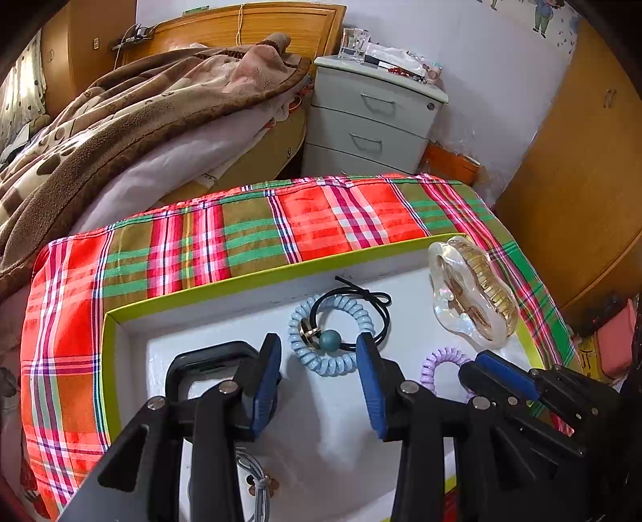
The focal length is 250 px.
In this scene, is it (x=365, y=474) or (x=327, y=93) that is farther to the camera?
(x=327, y=93)

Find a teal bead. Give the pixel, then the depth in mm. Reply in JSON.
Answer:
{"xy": [329, 339], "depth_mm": 137}

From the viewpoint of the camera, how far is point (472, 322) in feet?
0.509

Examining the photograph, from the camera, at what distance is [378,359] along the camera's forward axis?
9.8 cm

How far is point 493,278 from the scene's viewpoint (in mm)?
144

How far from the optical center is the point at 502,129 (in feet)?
2.597

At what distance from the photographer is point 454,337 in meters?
0.166

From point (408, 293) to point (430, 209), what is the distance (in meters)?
0.124

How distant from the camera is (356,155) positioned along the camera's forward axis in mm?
742

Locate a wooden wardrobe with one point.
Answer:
(581, 180)

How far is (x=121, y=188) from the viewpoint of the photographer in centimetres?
25.6

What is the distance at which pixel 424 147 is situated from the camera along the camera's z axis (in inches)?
25.69

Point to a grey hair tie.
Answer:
(261, 482)

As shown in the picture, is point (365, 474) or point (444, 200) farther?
point (444, 200)

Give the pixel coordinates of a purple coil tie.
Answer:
(435, 361)

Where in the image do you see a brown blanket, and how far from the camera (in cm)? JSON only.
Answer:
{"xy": [140, 120], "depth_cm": 27.9}

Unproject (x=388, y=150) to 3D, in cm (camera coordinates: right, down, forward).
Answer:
(22.9, -40.3, 69.8)

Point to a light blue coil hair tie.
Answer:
(321, 363)

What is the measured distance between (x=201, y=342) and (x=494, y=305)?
0.189 m

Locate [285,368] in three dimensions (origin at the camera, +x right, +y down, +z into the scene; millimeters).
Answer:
(-18, 54, 137)

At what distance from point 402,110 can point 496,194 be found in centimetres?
90.1

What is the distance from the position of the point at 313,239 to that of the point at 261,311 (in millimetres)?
72

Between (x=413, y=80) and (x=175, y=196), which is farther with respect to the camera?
(x=413, y=80)
